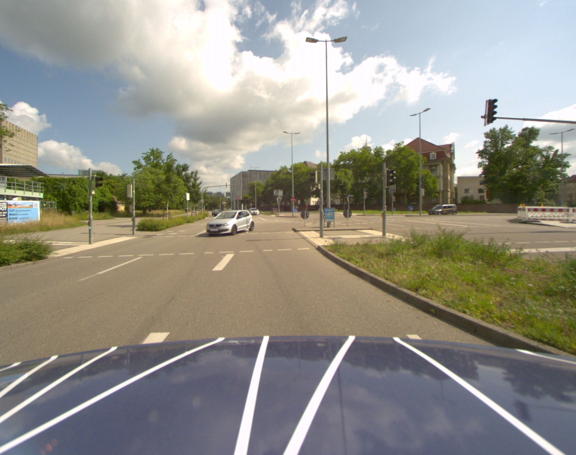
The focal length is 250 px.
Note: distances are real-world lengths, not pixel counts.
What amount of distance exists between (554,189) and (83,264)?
8620 cm

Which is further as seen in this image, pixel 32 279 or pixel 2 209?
pixel 2 209

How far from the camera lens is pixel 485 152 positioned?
70091 mm

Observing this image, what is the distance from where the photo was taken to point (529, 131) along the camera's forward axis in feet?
250

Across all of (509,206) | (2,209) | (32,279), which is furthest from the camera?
(509,206)

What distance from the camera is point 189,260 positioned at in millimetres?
8170

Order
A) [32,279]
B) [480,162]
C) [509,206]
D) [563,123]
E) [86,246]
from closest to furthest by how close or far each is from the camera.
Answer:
[32,279] < [86,246] < [563,123] < [509,206] < [480,162]

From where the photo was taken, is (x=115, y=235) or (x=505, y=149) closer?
(x=115, y=235)

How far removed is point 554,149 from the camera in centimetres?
6171

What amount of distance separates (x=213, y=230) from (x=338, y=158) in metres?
70.5

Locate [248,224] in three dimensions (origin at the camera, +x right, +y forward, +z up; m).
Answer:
(-2.61, 15.89, 0.24)

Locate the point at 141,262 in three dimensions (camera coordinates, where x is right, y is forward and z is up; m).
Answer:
(-4.76, 7.85, -1.13)

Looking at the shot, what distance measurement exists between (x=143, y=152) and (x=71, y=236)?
46883mm

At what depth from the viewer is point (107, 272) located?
264 inches

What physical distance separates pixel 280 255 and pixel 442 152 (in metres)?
86.0

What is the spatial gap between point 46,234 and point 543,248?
77.9ft

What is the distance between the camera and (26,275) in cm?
643

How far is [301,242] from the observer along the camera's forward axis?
11.5 meters

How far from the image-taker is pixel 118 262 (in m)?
7.95

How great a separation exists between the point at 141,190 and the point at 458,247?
3834 centimetres

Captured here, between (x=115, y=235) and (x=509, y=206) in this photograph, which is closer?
(x=115, y=235)

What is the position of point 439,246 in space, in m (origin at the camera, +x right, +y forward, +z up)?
(4.08, 7.39, -0.49)

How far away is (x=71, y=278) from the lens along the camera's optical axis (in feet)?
20.4
